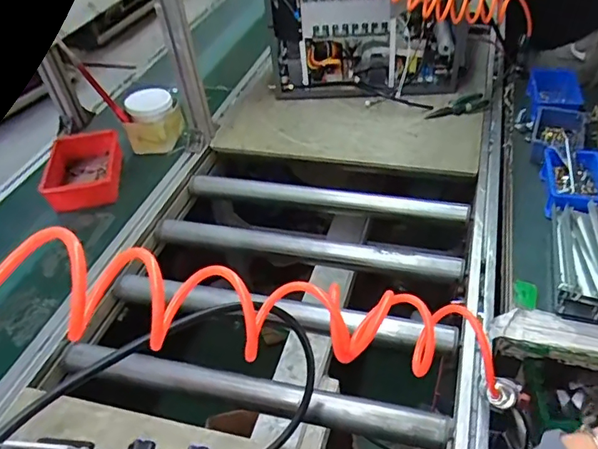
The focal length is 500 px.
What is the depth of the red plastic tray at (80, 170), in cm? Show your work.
Edges: (43, 172), (121, 172)
True size ≈ 16.4 cm
Apparent size = 121 − 43 = 78 px
Distance = focal length × true size / apparent size = 500 × 16.4 / 78 = 105.1 cm
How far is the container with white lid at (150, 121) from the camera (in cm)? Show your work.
Edges: (154, 87), (154, 154)
True size ≈ 15.1 cm
Apparent size = 154 − 87 = 67 px
Distance = focal length × true size / apparent size = 500 × 15.1 / 67 = 112.7 cm
